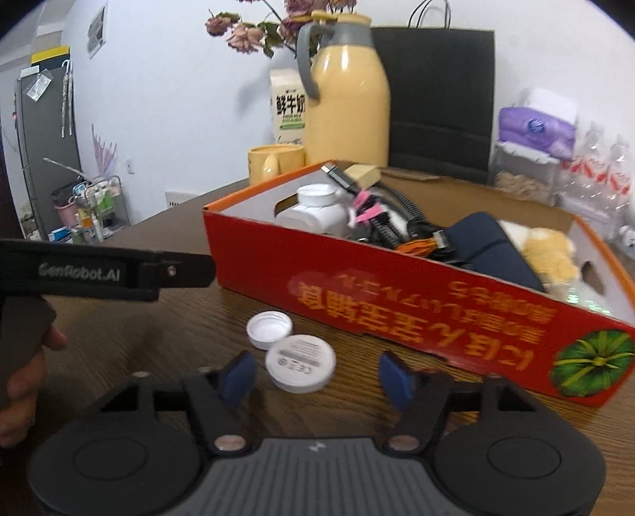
[request] Is the navy pouch @ (492, 246) found to the left or right of the flat white jar @ (300, 361) in this wrist-cam image?
[A] left
[B] right
[reply] B
[request] quick one: does the flat white jar @ (300, 361) move right or left to get to the red cardboard box @ (397, 286)?
[A] left
[B] right
[reply] B
[request] The flat white jar @ (300, 361) is the goal: which vertical direction on screen gets the navy pouch @ (492, 246) there?
[A] up
[B] down
[reply] B
[request] right or left: where does the navy pouch @ (492, 246) have to go to get to the upturned cap @ (269, 328)?
[A] right
[B] left
[reply] B
[request] From what you can see, is the upturned cap @ (269, 328) too wide to fit between fingers opened to 1 centimeter?
[A] Yes
[B] No
[reply] A
[request] With respect to the navy pouch @ (492, 246), does the upturned cap @ (269, 328) appear down or up in the frame?
[A] up
[B] down
[reply] B
